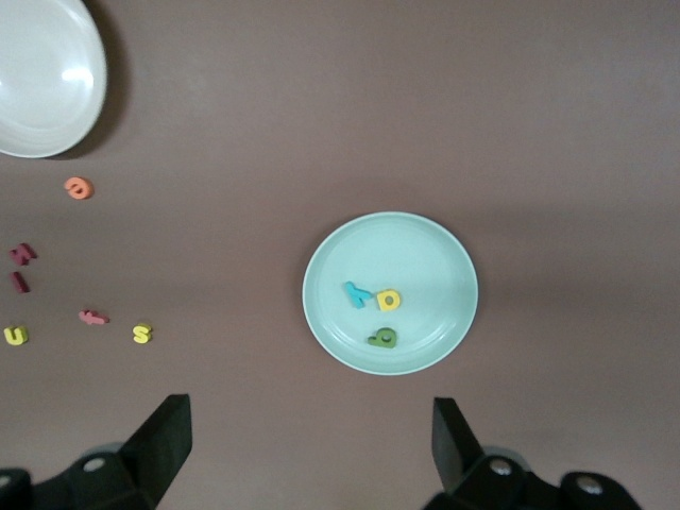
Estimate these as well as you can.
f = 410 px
What's the straight distance from the green plate at (431, 261) over to pixel (296, 106), in inches? Reply in plain English.
The direct distance between the green plate at (431, 261) and pixel (296, 106) works out to 9.0 inches.
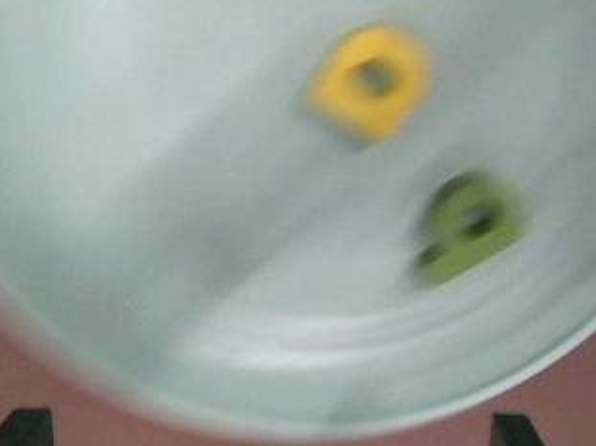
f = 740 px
What's the straight distance from pixel (77, 267) over to pixel (14, 337), in inches? Reply in plain English.
The direct distance between pixel (77, 267) and pixel (14, 337) works out to 1.6 inches.
